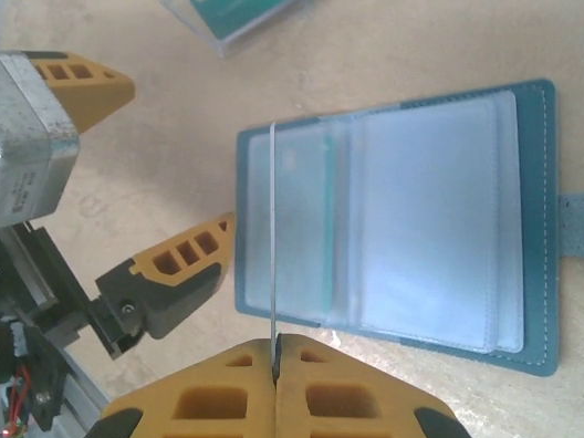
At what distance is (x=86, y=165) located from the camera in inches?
15.08

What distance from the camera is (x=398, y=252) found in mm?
188

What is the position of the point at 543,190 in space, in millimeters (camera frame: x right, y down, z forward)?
(89, -10, 157)

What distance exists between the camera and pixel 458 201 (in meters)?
0.174

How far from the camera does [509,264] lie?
16.1cm

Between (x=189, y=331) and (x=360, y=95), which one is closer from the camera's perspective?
(x=360, y=95)

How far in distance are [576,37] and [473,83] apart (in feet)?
0.119

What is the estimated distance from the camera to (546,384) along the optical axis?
0.519 feet

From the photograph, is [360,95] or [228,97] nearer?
[360,95]

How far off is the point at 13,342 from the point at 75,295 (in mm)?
321

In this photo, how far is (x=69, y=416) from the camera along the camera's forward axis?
39.0cm

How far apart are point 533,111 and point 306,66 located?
114 millimetres

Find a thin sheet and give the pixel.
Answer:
(273, 226)

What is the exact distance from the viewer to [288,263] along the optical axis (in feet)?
0.738

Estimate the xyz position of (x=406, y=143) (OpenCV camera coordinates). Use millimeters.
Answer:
(49, -33, 188)

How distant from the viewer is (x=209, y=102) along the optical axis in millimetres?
278

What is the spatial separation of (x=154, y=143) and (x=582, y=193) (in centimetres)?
26.5

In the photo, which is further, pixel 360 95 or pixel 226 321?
pixel 226 321
